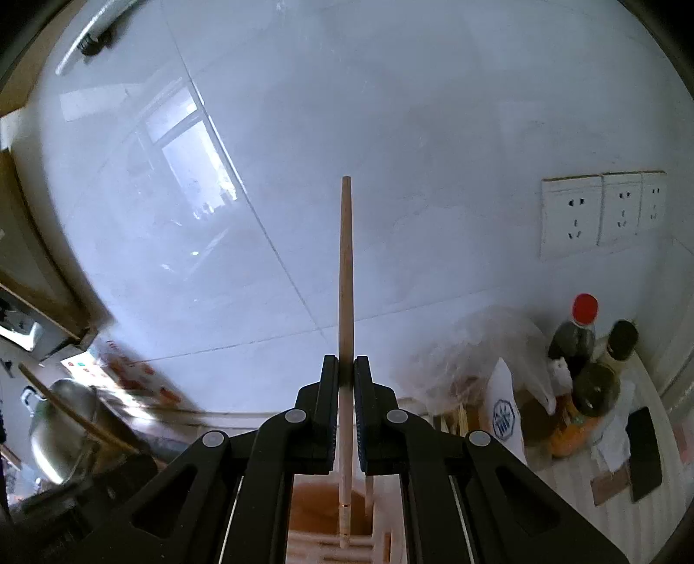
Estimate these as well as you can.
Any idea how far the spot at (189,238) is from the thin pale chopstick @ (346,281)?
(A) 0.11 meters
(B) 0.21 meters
B
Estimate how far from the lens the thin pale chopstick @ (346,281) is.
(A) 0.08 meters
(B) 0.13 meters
B
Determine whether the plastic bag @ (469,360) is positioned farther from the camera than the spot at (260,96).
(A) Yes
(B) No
A
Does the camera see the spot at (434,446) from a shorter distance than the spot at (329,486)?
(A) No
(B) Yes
B
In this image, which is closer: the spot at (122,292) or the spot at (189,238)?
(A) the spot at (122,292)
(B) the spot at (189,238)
B
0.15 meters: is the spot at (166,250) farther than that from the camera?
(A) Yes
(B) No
A
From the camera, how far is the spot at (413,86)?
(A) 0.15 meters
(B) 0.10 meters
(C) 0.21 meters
A
